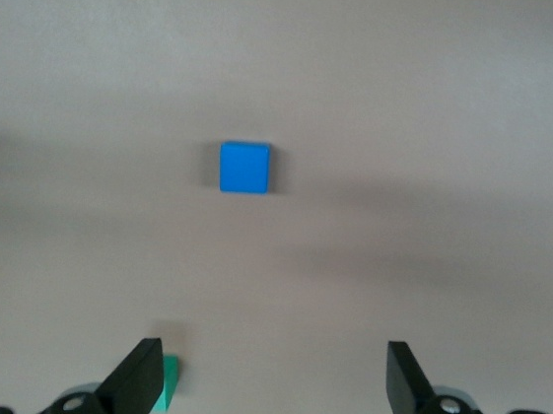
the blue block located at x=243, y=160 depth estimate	393mm.
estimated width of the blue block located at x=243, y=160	50mm.
